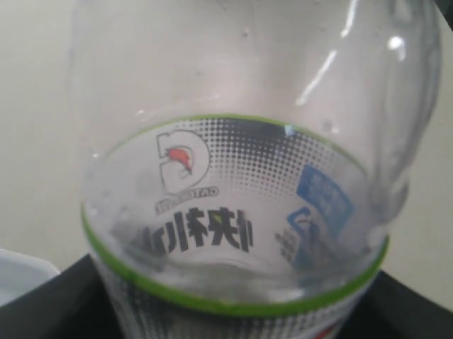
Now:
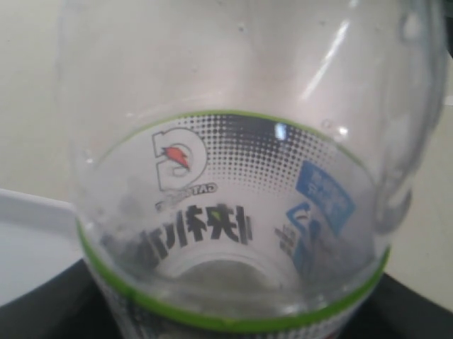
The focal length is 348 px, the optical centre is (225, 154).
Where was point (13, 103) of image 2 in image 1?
out of view
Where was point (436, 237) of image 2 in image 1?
out of view
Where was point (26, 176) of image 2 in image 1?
out of view
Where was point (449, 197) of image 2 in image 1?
out of view
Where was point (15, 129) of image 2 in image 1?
out of view
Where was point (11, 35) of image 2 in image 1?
out of view
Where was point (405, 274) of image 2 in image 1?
out of view
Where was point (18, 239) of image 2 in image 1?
out of view
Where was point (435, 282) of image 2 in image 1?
out of view
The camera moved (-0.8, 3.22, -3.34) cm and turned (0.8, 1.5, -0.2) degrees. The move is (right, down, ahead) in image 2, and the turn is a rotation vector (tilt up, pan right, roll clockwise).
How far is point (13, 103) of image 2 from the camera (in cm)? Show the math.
In image 1: out of view, so can't triangulate
Depth by eye: about 31.3 cm
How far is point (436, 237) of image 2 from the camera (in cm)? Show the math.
In image 1: out of view, so can't triangulate
Depth by eye: about 21.9 cm
